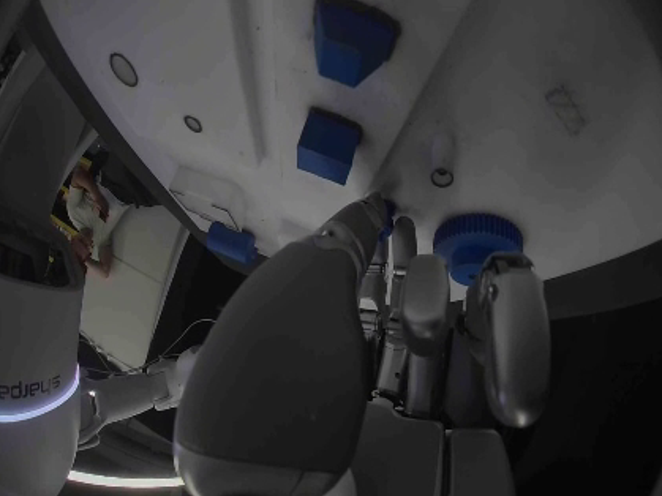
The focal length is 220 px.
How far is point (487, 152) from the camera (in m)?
0.073
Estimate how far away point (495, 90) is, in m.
0.051
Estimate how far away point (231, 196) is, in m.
0.168
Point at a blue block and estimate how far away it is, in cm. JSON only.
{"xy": [327, 141], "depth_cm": 7.5}
